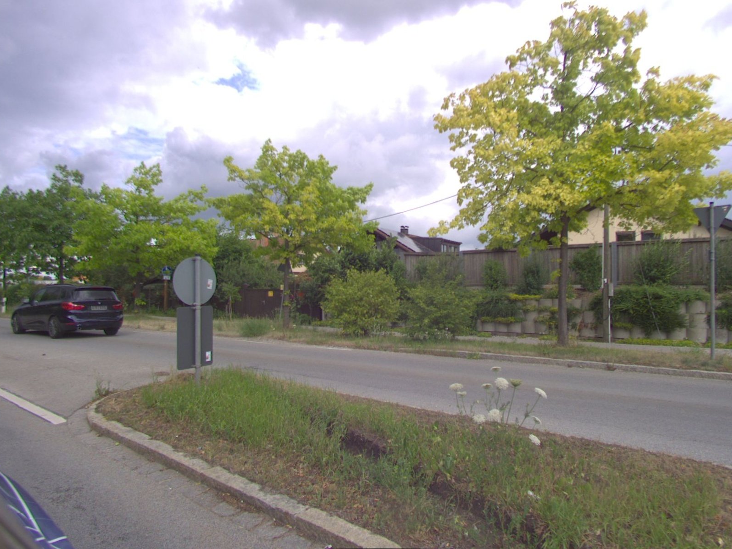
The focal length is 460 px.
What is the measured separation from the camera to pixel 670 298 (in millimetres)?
13140

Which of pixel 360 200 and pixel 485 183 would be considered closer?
pixel 485 183

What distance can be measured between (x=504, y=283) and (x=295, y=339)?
9.35 meters

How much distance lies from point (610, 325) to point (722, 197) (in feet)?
19.9

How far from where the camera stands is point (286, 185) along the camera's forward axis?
1490cm

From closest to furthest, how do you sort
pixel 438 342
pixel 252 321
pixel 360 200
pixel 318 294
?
pixel 438 342 → pixel 252 321 → pixel 360 200 → pixel 318 294

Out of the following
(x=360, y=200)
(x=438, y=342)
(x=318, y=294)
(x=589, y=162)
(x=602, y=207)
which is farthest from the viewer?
(x=318, y=294)

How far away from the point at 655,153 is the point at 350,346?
756 cm

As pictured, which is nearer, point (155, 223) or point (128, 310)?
point (128, 310)

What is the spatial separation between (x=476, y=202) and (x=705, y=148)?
4006mm

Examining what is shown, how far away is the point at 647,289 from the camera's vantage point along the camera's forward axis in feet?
44.3

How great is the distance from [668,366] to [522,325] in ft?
26.8

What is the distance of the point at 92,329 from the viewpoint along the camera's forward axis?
1299 cm

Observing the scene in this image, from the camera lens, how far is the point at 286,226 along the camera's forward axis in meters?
13.3

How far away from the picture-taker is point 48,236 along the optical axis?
24.6 meters

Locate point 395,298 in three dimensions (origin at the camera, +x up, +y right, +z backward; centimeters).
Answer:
(-70, 88, -1353)

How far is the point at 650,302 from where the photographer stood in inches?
525

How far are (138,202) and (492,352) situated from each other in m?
18.2

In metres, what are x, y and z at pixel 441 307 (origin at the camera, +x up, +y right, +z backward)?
(-0.78, 1.83, -10.95)

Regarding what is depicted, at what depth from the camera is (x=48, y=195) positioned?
1010 inches

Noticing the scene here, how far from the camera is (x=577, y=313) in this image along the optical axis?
1470 centimetres

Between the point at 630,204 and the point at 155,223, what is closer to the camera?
the point at 630,204

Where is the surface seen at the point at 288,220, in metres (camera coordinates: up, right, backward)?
(1.66, -2.42, -14.46)
